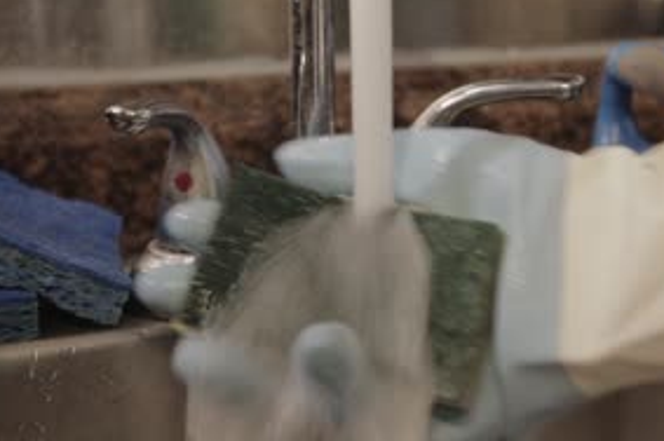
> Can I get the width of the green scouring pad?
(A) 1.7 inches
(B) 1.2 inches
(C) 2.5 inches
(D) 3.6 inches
D
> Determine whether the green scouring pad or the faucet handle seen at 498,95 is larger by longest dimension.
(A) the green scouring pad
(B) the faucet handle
A
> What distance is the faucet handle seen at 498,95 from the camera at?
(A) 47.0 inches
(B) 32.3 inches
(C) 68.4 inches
A
